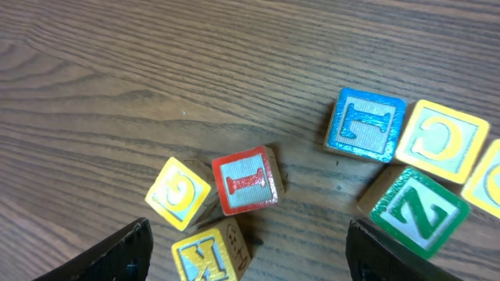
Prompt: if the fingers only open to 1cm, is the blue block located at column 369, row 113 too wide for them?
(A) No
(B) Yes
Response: B

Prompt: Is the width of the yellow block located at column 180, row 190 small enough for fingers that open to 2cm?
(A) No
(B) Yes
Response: A

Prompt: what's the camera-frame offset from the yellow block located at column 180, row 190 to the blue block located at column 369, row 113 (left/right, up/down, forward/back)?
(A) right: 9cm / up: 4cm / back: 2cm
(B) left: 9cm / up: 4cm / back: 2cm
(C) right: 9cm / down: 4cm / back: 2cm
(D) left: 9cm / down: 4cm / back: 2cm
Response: A

